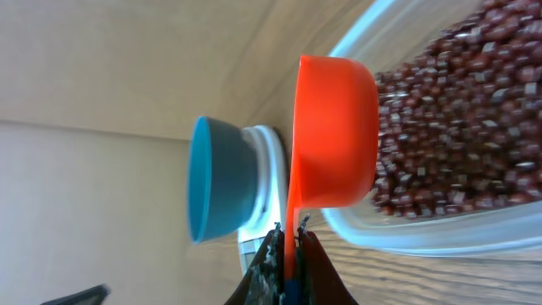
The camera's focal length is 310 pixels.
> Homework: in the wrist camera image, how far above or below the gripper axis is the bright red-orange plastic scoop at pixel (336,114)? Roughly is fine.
Up 4cm
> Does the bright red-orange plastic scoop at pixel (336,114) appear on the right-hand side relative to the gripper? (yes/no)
Yes
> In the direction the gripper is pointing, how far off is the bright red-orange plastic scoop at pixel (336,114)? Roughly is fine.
About 2cm
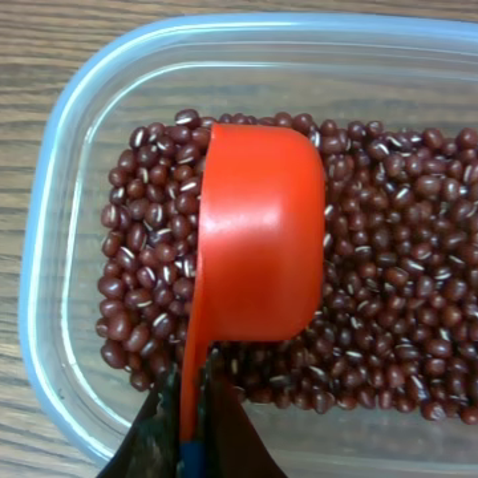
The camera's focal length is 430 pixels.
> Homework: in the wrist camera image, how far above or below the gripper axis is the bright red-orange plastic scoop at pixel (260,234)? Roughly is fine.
Up 3cm
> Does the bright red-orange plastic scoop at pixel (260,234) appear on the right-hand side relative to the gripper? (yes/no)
Yes
